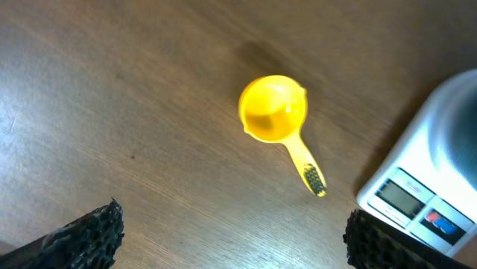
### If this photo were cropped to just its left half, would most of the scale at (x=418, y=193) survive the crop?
no

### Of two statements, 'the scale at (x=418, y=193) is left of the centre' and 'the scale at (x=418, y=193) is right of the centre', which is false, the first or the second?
the first

